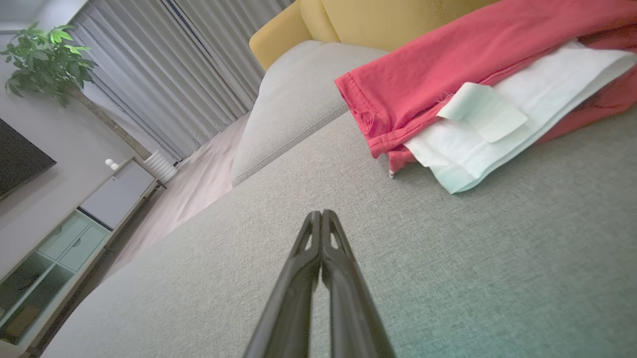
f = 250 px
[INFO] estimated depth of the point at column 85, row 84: 2917 millimeters
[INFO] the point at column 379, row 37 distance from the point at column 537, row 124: 736 millimeters
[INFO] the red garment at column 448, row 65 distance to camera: 201 millimeters
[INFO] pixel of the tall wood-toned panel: not visible
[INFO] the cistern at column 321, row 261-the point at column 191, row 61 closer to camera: no cistern visible
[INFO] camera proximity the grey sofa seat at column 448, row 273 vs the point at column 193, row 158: the grey sofa seat at column 448, row 273
